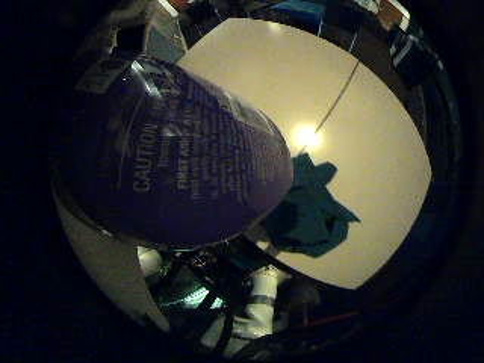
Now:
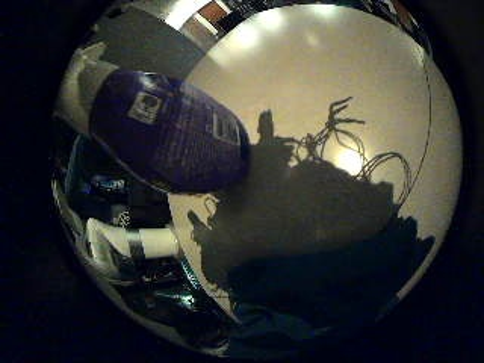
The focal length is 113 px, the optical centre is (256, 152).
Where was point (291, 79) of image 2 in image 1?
[262, 104]
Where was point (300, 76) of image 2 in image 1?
[266, 103]
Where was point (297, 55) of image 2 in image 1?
[265, 89]
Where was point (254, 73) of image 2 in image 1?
[243, 96]
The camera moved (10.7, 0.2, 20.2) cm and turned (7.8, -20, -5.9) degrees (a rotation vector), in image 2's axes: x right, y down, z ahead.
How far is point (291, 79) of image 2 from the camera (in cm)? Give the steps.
In image 1: (262, 104)
Lens distortion: too large to triangulate
Estimated depth: about 13.2 cm
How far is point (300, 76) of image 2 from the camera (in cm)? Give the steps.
In image 1: (266, 103)
Lens distortion: too large to triangulate
Estimated depth: about 12.6 cm
